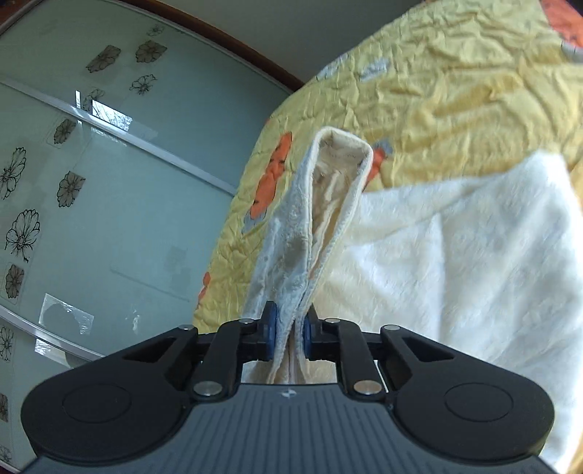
Range to the surface at (177,46)? -> It's roughly 1062 mm from the lens.
The surface at (348,361) is how far from the camera? -> 67 mm, roughly.
Camera distance of the surface at (259,182)? -> I'd say 573 mm.
In terms of distance from the camera, does the surface at (398,181) exceed the surface at (451,263)? -> yes
Can you measure the surface at (398,181) to the surface at (348,361)? -> ~224 mm
Has the surface at (417,180) got more than 98 mm of space between it and the camera? -> yes
The surface at (412,237) closer than 100 mm to the lens? -> no
